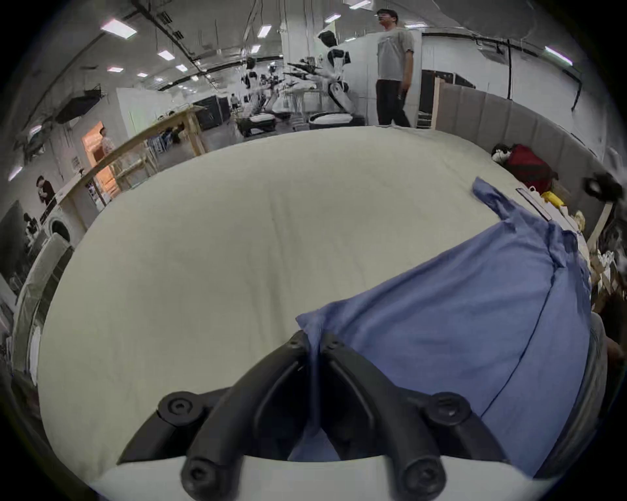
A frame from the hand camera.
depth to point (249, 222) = 25.6 centimeters.
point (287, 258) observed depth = 20.4 centimeters.
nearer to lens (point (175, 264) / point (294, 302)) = Point (294, 302).
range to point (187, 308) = 16.3 centimeters.
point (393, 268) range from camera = 18.3 centimeters.
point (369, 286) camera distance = 17.0 centimeters.
